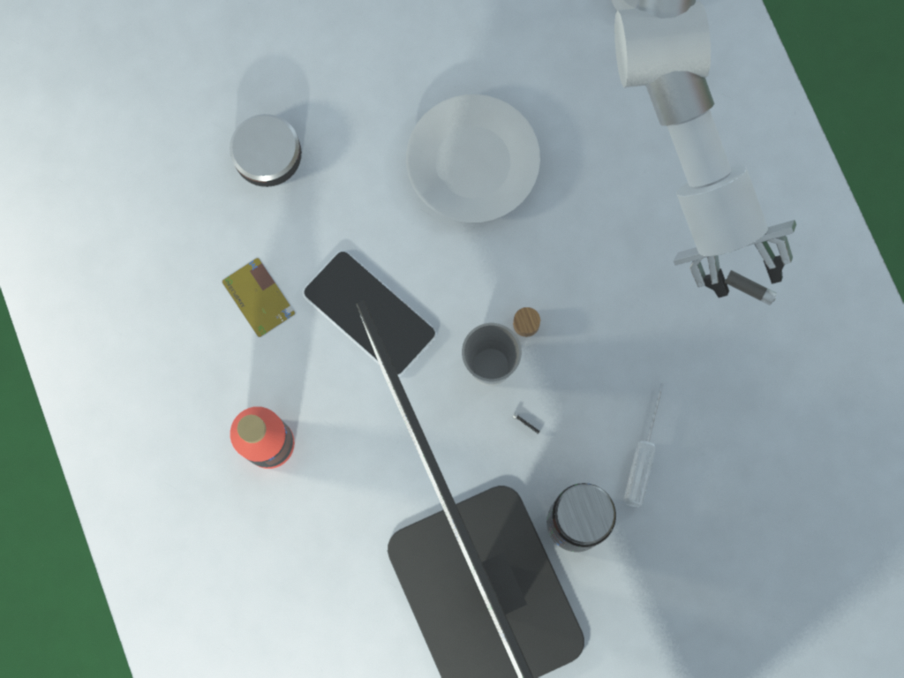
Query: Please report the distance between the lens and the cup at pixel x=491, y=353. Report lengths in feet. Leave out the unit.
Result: 5.6
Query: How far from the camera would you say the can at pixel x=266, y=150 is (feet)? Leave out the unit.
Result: 5.7
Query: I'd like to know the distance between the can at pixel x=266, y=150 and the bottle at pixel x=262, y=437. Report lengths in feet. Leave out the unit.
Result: 1.2
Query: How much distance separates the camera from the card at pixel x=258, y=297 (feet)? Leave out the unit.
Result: 5.7
